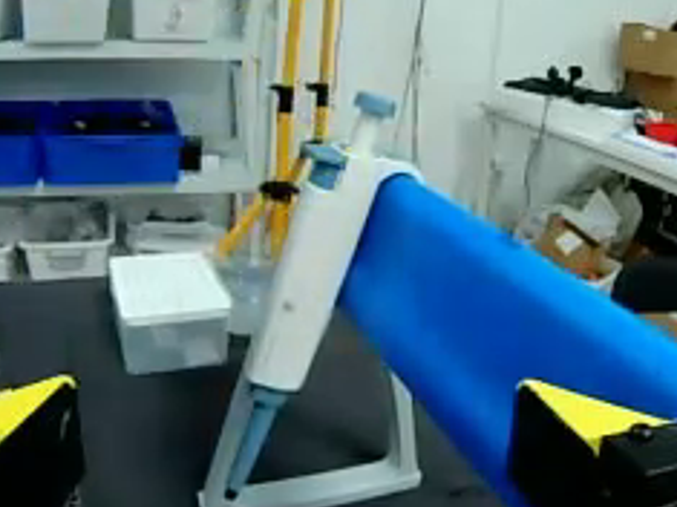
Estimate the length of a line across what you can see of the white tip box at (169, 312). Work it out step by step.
Physical size ≈ 10.3 cm
Opposite edges: (115, 317), (227, 307)
Size in pixels = √((227 − 115)² + (317 − 307)²) = 112 px
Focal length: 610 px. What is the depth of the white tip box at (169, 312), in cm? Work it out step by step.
Depth = focal length × physical size ÷ size in pixels = 610 × 10.3 ÷ 112 = 56.1 cm
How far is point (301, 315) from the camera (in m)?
0.27
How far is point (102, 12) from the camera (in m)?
1.59
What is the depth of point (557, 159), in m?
2.98
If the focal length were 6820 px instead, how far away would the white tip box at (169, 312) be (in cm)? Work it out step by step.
Depth = focal length × physical size ÷ size in pixels = 6820 × 10.3 ÷ 112 = 627.2 cm
